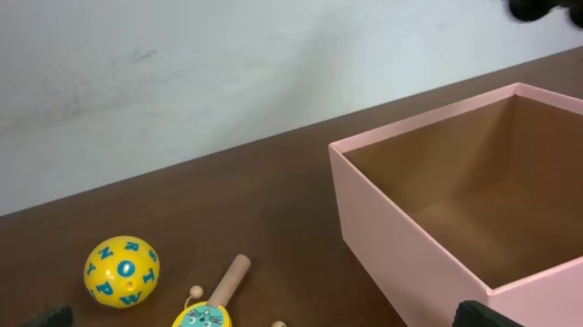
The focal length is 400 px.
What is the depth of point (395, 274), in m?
0.272
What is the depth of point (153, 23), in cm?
52.8
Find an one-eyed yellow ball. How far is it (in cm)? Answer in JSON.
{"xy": [124, 262], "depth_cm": 33.1}
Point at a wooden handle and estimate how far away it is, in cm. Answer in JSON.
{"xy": [232, 280], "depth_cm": 34.6}
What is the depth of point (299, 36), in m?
0.574
